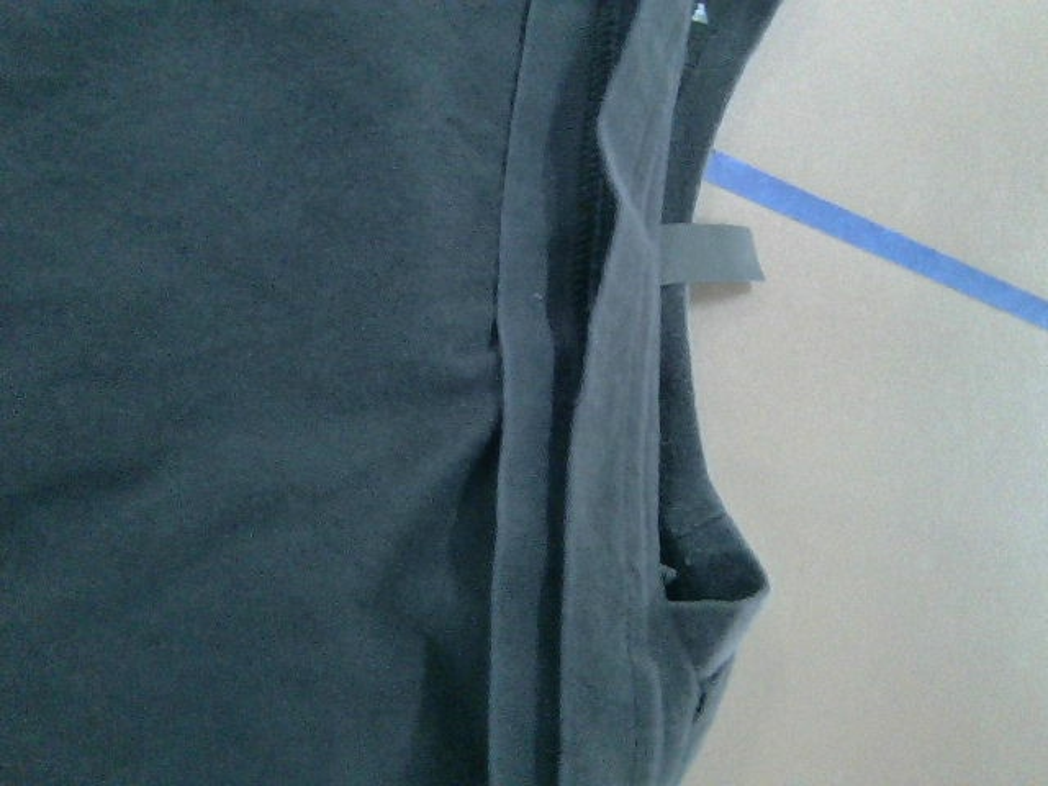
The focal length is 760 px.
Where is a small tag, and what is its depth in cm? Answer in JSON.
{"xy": [713, 256], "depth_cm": 20.4}
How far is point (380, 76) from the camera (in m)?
0.17
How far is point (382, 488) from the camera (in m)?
0.16
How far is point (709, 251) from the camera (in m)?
0.20
